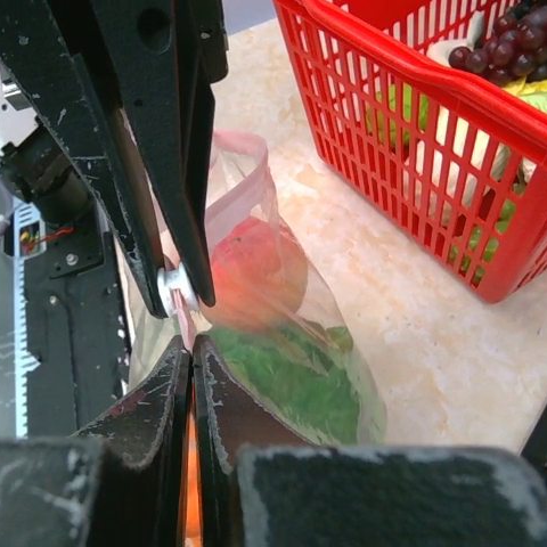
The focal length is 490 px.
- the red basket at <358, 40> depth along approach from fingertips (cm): 24
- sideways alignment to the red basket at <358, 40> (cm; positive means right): 10
